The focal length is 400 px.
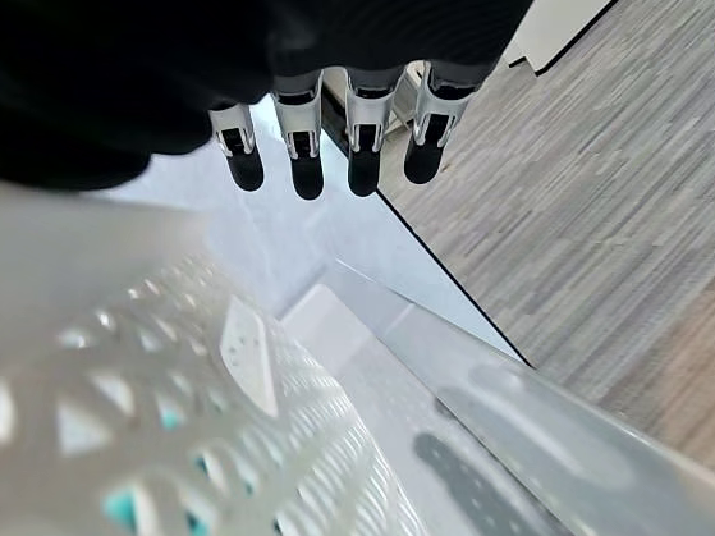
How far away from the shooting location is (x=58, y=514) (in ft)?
0.331

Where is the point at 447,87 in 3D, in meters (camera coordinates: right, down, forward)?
(0.030, -0.061, 0.146)

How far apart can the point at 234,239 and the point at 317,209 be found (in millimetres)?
119

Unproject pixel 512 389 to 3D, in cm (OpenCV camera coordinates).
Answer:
(6.6, 5.2, 17.5)

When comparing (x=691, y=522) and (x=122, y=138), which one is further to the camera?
(x=691, y=522)

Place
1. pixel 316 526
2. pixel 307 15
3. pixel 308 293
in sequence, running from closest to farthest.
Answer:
pixel 307 15 → pixel 316 526 → pixel 308 293

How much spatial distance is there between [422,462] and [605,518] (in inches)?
3.05

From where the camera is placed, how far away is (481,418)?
0.574 feet

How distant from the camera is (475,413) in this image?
18.0 cm

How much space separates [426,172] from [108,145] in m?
0.134

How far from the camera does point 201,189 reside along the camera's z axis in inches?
20.30

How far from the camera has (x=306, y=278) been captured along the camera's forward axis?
0.550m

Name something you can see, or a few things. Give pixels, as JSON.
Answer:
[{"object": "basket wall", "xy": [128, 415]}]

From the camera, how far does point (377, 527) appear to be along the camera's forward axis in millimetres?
167

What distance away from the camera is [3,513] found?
8.8 centimetres

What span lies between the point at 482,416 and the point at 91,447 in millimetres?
154

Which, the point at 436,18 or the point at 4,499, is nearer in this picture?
the point at 436,18

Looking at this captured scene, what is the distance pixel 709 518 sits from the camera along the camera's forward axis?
0.103 metres
